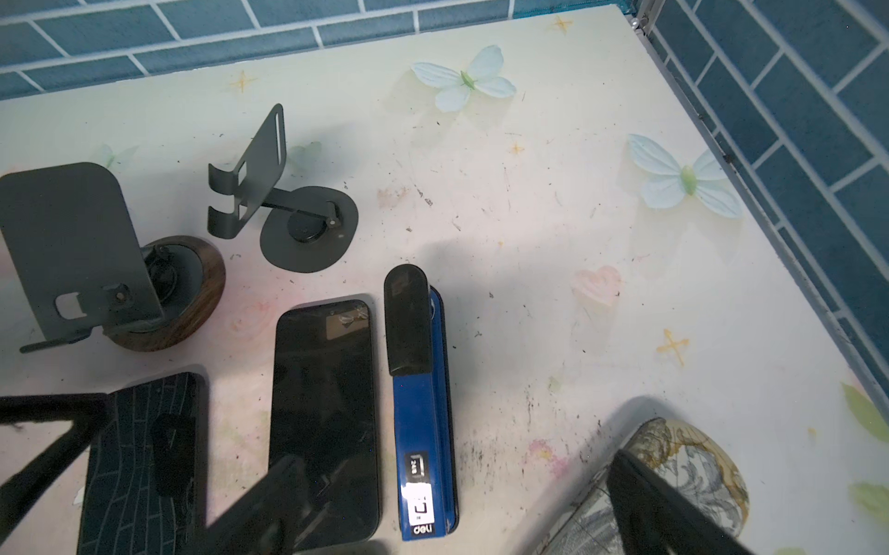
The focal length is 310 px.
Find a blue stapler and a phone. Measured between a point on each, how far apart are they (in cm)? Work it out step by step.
Blue stapler: pixel (412, 301), depth: about 19.1 cm
Phone: pixel (322, 386), depth: about 22.2 cm
Gap in the image plane: about 8.9 cm
Depth gap = 22.2 - 19.1 = 3.1 cm
Total distance = sqrt(gap in the image plane^2 + depth gap^2) = sqrt(8.9^2 + 3.1^2) = 9.4 cm
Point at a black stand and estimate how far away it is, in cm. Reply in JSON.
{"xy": [310, 226], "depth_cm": 27.3}
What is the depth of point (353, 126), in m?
0.326
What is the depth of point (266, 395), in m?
0.229
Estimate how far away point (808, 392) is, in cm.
22.4
